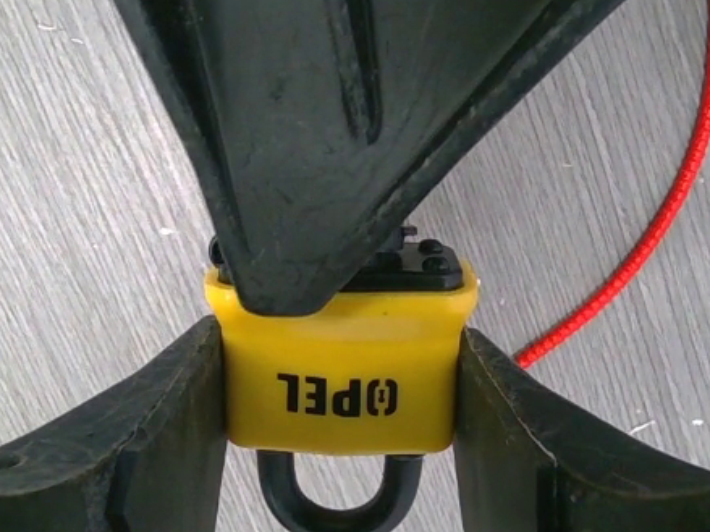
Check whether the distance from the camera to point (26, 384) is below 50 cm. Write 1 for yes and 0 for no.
1
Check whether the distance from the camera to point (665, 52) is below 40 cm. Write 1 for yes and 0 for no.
1
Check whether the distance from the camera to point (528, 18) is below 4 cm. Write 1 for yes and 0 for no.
0
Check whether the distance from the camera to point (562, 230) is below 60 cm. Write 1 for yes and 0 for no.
1
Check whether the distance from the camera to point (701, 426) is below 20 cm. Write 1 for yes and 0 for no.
0
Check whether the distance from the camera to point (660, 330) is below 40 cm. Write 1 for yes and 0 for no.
1
